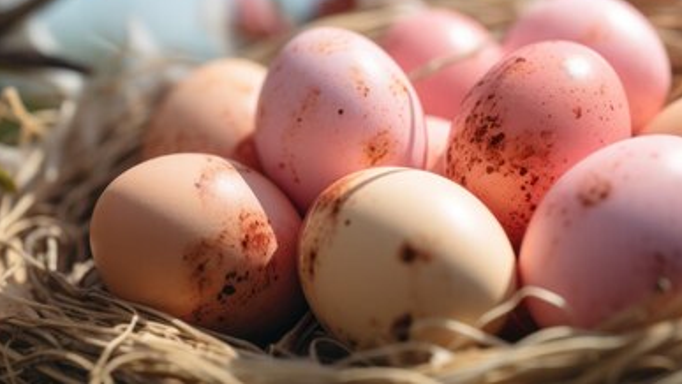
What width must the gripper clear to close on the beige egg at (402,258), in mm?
approximately 41 millimetres
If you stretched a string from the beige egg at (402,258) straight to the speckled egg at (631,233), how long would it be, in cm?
approximately 5.4 centimetres
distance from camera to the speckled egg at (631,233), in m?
approximately 0.372 metres
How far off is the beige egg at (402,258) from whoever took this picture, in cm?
approximately 37.8 centimetres
